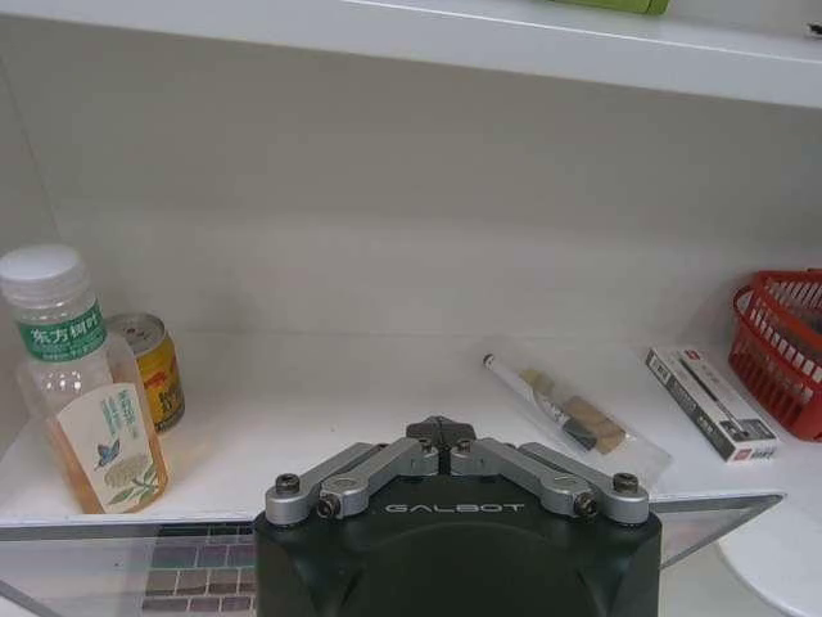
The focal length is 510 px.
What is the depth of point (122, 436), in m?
0.316
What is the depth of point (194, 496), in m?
0.371
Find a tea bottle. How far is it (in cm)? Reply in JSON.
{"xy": [69, 373], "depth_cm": 27.5}
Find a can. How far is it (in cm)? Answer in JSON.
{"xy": [156, 368], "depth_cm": 37.4}
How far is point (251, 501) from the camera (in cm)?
37.5
